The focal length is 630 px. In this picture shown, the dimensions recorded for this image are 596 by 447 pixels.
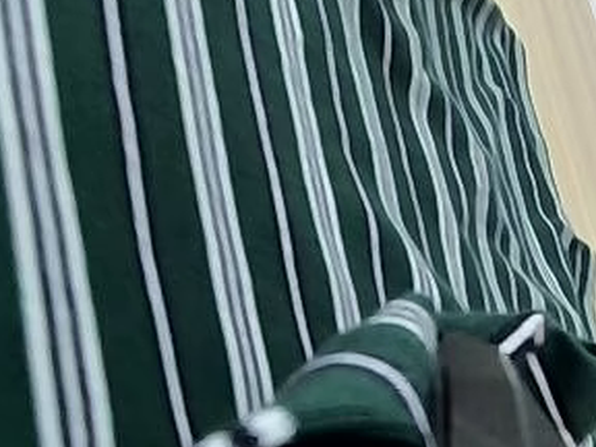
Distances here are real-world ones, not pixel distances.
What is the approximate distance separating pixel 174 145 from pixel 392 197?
0.309 ft

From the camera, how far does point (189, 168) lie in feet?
0.545

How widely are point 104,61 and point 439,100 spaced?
180 millimetres

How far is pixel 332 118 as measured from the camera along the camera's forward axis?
0.224 meters

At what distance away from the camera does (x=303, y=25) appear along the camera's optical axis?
0.768 ft

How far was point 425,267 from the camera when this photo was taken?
22.8cm

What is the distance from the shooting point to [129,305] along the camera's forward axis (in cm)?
14.1

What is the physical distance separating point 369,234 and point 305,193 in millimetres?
29

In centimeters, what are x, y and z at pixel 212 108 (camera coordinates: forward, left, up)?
(18.1, 2.3, 3.1)

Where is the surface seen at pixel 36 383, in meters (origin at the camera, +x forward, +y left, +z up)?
(0.124, 0.050, -0.031)

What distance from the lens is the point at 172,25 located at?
0.612ft

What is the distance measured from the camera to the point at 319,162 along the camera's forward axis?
20.6cm

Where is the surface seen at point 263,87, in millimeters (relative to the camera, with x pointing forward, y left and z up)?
(201, 10, 41)

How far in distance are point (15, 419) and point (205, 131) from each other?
88 mm

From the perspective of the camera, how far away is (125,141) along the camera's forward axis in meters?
0.160

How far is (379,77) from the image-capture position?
269 mm

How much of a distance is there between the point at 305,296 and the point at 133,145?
0.192 feet
